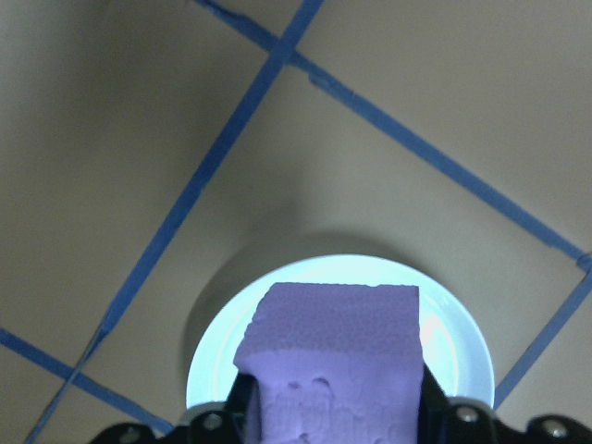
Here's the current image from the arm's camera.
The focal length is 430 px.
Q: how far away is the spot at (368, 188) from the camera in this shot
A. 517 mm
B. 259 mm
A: B
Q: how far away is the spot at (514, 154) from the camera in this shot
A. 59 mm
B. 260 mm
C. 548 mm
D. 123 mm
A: B
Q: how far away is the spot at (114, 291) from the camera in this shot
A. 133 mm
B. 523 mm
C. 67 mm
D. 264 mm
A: D
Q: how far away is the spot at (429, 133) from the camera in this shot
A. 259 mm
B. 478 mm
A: A
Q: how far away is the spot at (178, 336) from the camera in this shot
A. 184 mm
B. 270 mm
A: B
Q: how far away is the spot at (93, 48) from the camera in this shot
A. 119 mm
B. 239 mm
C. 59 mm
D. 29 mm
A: B
